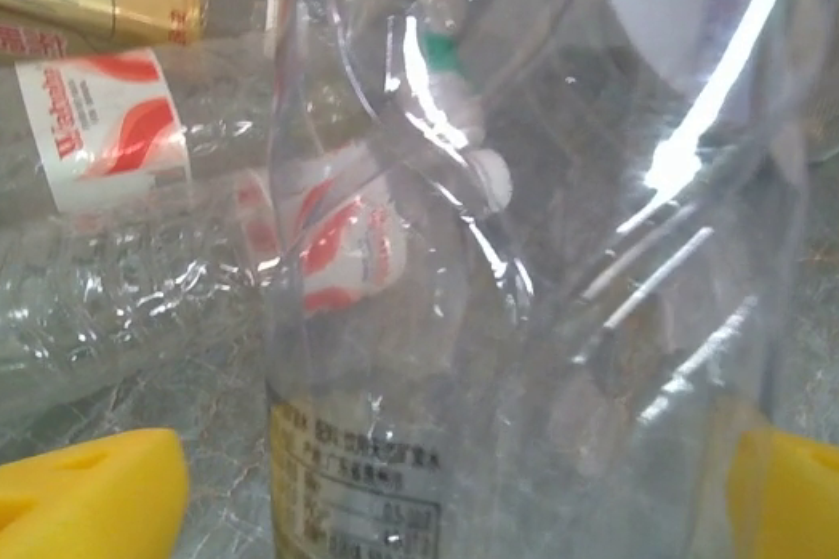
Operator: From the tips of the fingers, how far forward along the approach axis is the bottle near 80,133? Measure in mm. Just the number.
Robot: 145
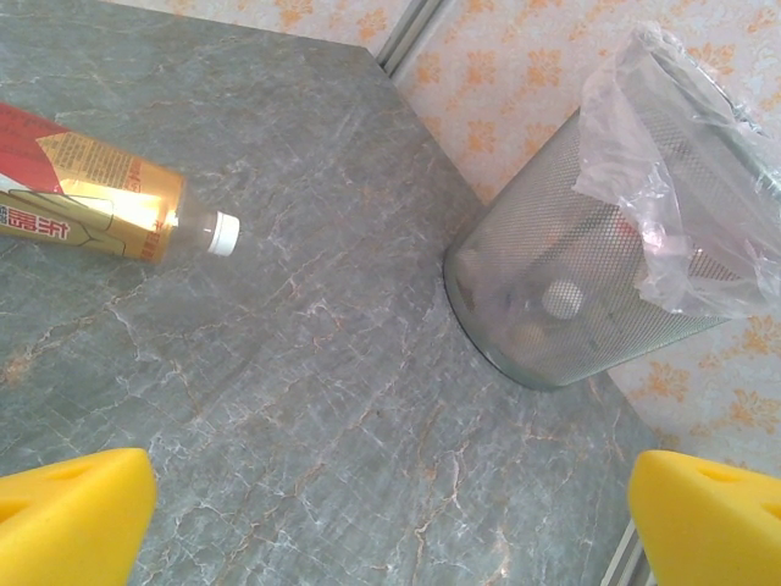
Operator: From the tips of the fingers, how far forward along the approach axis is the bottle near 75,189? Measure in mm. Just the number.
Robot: 200
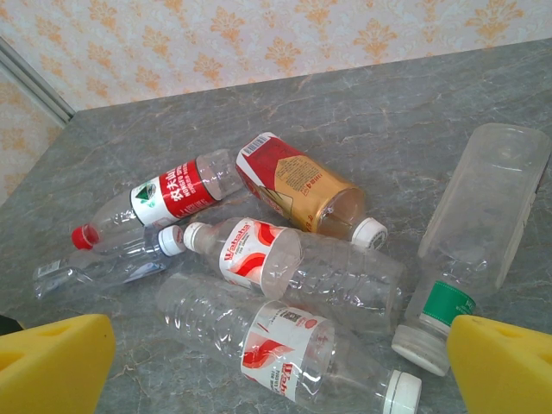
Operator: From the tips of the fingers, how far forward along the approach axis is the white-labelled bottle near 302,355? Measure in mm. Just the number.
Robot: 93
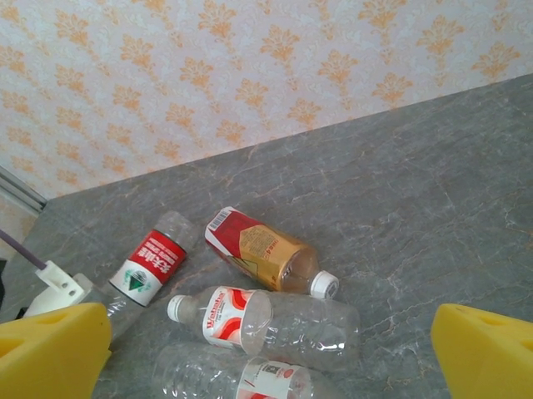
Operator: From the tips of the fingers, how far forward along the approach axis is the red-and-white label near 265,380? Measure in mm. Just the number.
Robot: 115
